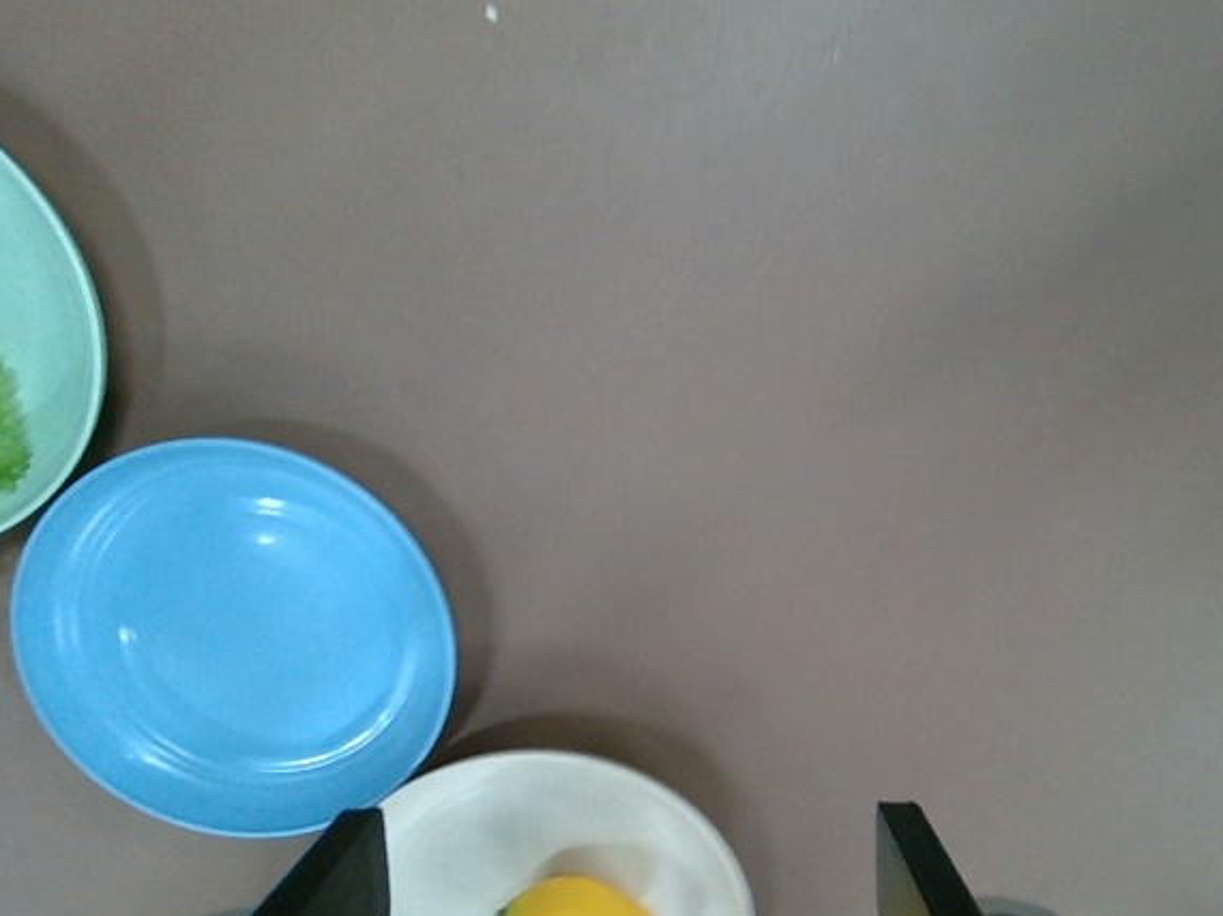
Q1. To hide the blue plate at x=232, y=623, which half of the photo should you cover, the right or left?
[a] left
[b] right
A1. a

Q2. Is a leftward sweep from the image centre the one that risks meeting the blue plate at x=232, y=623?
[a] no
[b] yes
A2. b

